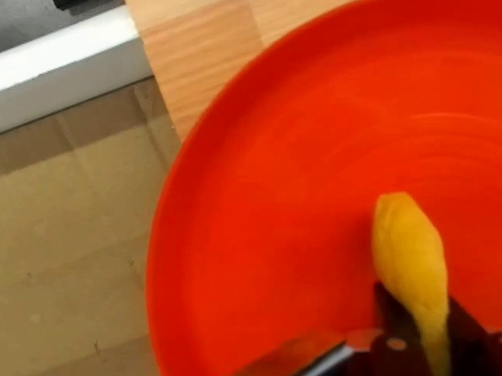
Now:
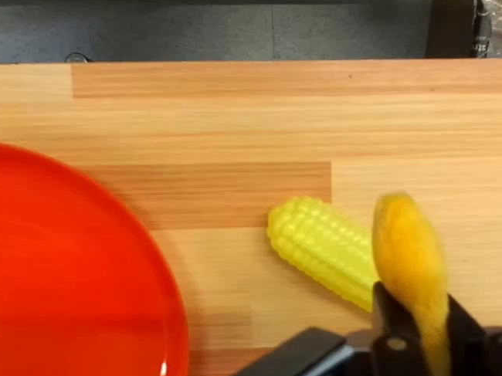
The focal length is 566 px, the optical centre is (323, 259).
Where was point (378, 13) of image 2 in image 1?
out of view
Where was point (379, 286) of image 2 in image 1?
moved
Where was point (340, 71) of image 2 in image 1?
out of view
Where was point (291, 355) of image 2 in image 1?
on the gripper
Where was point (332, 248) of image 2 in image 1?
out of view
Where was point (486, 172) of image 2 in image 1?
out of view
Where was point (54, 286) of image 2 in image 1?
out of view
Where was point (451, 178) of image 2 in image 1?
out of view
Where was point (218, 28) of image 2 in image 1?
out of view
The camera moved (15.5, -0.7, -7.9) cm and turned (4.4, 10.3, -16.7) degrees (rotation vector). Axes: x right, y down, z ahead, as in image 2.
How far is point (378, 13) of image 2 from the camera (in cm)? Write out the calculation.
In image 1: out of view, so can't triangulate
Depth ≈ 83.4 cm
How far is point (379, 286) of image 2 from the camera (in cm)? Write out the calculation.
In image 1: it moved, so can't triangulate
Depth ≈ 16.5 cm
